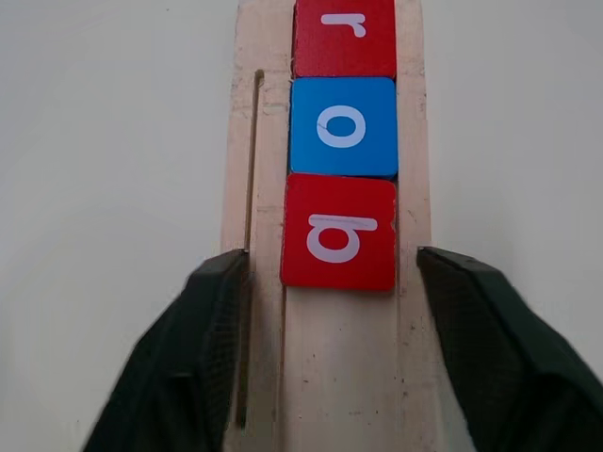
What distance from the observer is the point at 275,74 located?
0.12 m

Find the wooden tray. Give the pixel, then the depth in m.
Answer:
(328, 395), 0.097 m

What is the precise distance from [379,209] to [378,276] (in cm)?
1.8

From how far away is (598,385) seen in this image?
0.193 feet

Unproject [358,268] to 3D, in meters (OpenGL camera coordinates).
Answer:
(0.016, -0.012, -0.097)

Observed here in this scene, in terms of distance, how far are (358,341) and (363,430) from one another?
23 mm

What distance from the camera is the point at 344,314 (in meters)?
0.10

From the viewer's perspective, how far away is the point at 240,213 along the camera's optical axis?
109 millimetres

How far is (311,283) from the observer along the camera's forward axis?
97 mm

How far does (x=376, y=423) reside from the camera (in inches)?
3.74

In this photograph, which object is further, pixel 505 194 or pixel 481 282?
pixel 505 194

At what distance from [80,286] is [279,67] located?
0.324 ft

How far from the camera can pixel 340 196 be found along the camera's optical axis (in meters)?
0.10

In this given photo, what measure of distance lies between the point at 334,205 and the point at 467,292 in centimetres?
4.0

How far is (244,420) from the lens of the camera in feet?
0.31

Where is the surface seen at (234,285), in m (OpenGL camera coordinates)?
(-0.015, -0.014, -0.088)

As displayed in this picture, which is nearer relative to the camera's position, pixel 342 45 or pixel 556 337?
pixel 556 337

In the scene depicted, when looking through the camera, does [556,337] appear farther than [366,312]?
No
